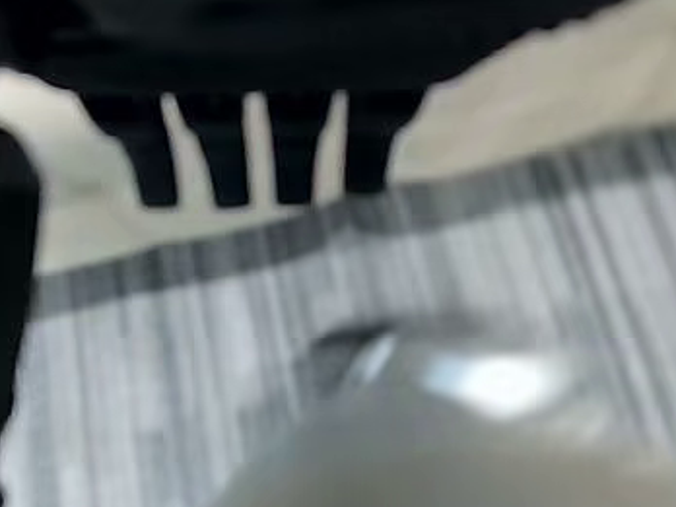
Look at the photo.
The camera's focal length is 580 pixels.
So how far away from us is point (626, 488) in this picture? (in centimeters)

22.4 centimeters

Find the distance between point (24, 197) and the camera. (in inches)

2.7 inches

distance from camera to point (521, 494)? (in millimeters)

202 millimeters

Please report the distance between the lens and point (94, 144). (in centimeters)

35.7 centimeters

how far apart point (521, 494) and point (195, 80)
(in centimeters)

18.0 centimeters

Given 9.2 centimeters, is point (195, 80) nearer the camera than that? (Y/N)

Y

